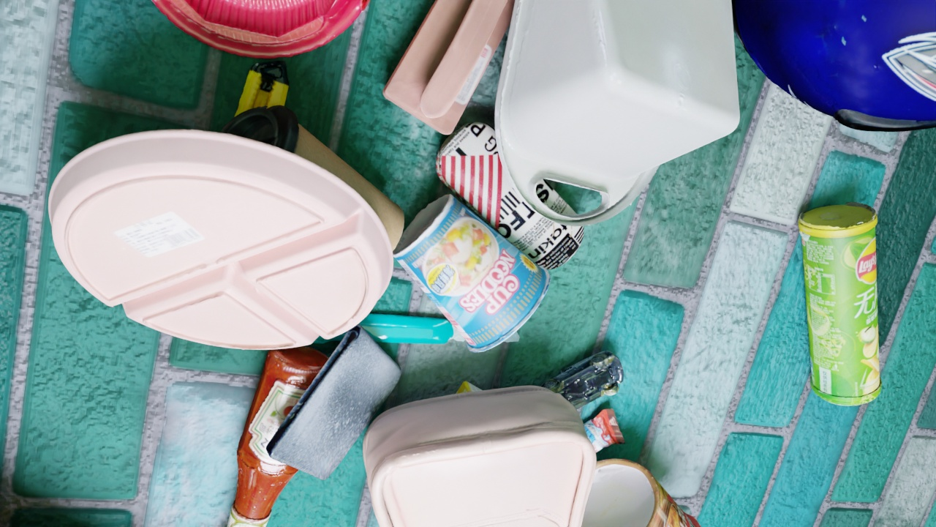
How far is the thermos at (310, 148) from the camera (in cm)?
50.5
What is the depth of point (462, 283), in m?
0.519
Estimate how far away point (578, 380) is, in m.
0.652
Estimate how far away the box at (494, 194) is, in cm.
58.6
